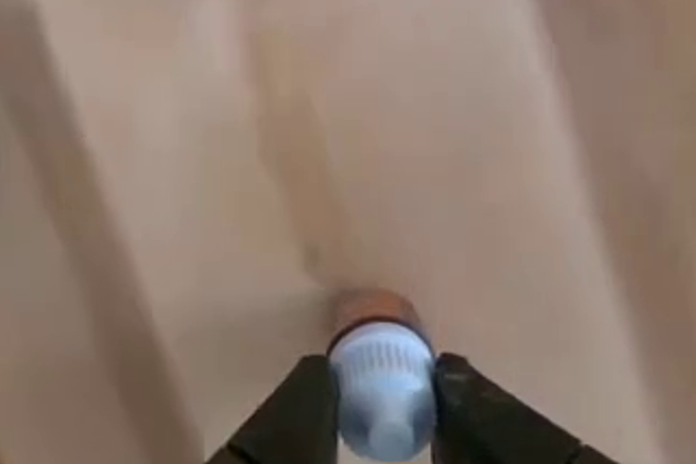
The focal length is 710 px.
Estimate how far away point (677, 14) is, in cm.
11.8
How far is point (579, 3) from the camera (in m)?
0.12
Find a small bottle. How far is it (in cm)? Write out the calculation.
Position in the image: (379, 393)
Endpoints: (336, 374), (431, 374)
Size in pixels = 431 - 336 = 95 px
Real size ≈ 1.3 cm
Depth = focal length · real size / size in pixels = 710 · 1.3 / 95 = 9.7 cm
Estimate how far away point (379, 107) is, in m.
0.13
